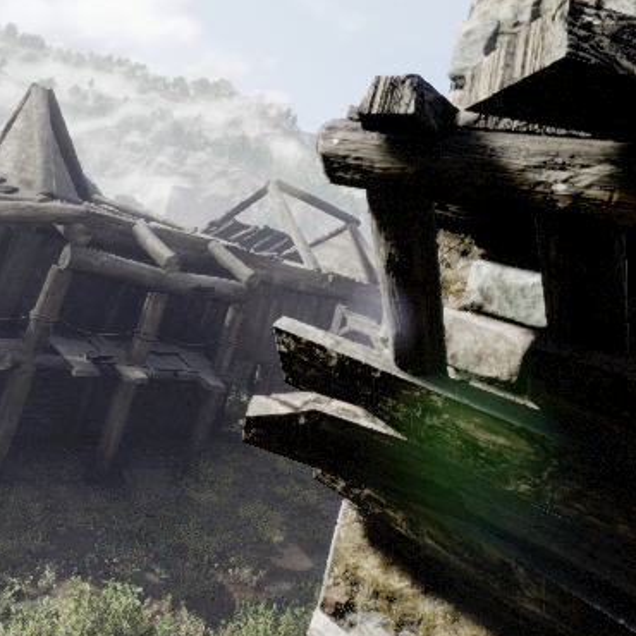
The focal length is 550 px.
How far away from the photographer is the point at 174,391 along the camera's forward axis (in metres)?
16.2

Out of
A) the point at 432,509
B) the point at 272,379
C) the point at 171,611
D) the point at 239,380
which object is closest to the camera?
the point at 432,509

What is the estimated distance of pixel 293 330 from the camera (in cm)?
334

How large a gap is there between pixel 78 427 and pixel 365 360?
1342 centimetres

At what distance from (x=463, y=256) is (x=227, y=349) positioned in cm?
1111

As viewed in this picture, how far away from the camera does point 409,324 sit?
2.67 m

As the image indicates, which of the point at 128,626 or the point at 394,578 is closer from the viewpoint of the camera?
the point at 394,578

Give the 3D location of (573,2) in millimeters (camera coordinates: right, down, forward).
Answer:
(528, -652, 1046)

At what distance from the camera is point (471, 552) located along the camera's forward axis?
3405 mm

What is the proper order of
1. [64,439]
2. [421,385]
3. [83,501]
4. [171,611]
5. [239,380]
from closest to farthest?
[421,385], [171,611], [83,501], [64,439], [239,380]

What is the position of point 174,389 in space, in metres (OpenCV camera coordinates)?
(-4.08, 1.91, 16.23)

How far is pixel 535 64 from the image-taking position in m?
1.15

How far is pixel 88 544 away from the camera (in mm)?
10955

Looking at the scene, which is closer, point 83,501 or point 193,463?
point 83,501

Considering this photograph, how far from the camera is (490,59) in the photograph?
4.46ft

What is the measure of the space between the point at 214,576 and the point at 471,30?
33.9ft

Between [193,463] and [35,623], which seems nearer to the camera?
[35,623]

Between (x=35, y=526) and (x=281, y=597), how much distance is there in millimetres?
4740

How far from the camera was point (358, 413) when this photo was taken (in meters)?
3.23

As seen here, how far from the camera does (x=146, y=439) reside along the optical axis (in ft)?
50.9

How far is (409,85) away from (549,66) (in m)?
0.62

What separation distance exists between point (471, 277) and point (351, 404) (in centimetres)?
134

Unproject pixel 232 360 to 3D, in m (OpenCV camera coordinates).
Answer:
(-2.60, 1.17, 17.30)
